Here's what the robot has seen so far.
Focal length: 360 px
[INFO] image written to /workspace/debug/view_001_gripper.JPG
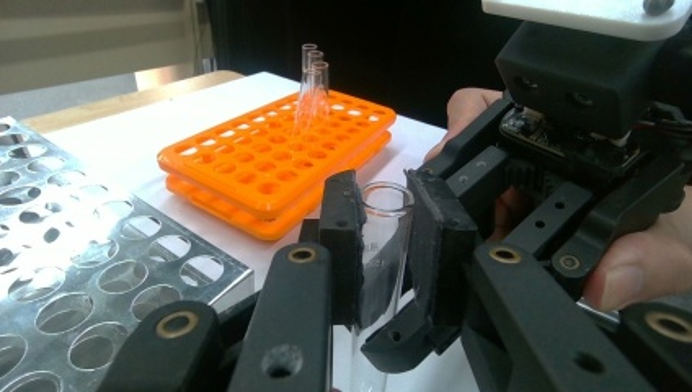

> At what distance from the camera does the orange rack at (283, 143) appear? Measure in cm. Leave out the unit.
32.9
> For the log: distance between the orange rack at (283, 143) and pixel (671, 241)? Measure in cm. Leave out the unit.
27.7
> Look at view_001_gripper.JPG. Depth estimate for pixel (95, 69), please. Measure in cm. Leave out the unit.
143.1
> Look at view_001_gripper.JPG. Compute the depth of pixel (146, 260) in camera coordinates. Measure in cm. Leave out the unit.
16.6
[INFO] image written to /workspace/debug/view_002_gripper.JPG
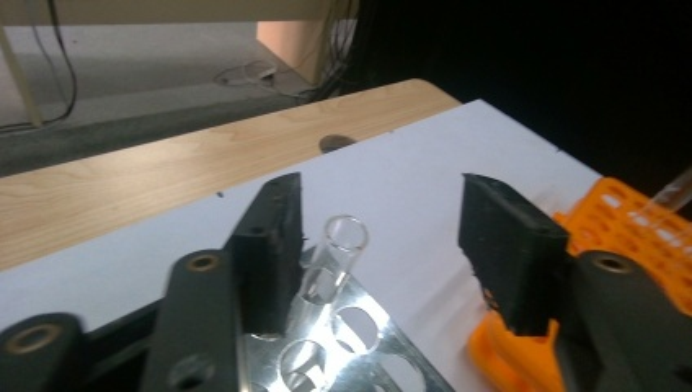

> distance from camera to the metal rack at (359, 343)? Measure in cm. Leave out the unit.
13.1
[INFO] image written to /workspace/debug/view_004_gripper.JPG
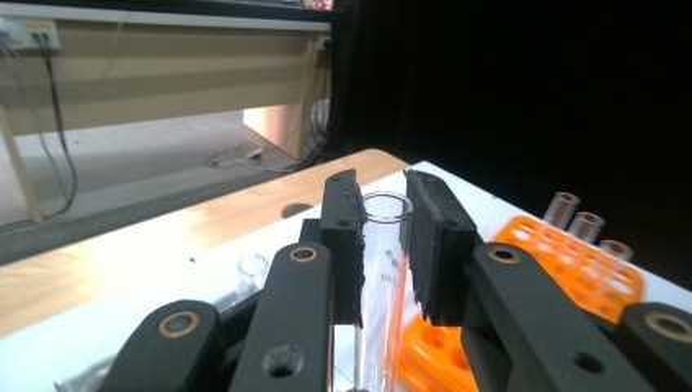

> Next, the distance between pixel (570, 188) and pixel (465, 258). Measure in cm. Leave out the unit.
109.4
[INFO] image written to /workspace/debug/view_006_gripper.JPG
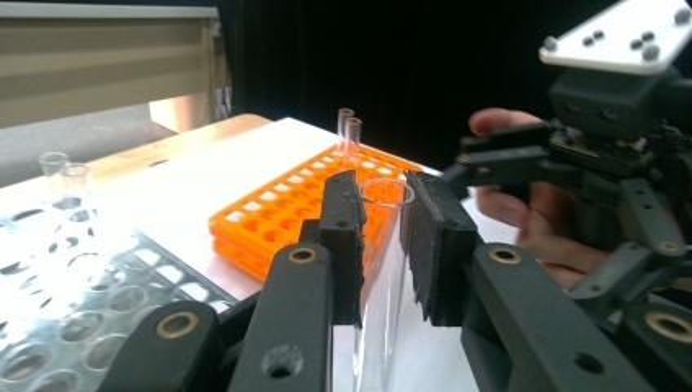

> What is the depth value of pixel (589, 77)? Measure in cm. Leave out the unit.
16.9
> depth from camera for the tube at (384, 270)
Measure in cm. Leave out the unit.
9.7
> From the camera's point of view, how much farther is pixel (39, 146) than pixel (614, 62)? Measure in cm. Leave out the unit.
162.3
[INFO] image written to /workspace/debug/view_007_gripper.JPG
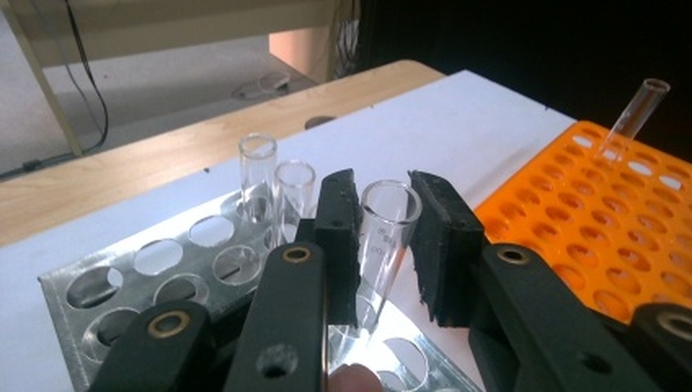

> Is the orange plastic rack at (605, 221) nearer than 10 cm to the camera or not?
No.
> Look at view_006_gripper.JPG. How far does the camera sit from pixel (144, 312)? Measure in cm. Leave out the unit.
19.3
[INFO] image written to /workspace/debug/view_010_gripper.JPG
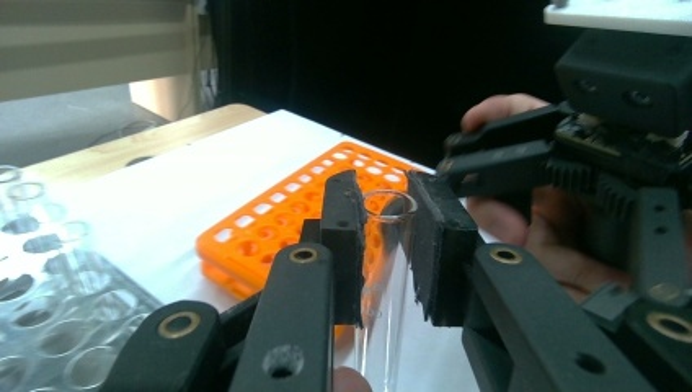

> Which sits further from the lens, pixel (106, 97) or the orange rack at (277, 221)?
pixel (106, 97)
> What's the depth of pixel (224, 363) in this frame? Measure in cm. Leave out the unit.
6.2
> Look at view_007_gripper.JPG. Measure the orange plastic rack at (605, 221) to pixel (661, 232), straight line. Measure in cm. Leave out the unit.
3.4
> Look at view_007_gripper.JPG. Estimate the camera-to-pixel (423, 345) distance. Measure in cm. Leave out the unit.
11.5
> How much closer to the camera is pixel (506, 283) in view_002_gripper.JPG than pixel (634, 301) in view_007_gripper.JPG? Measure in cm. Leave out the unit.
10.3
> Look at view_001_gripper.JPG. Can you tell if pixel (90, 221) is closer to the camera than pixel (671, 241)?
No.
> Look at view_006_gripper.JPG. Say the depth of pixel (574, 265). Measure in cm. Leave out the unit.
21.9
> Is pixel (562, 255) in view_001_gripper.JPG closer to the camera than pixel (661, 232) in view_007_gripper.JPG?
Yes.
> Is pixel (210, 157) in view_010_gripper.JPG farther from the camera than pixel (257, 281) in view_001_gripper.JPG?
Yes.
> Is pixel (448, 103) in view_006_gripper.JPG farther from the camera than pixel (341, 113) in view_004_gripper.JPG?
No.
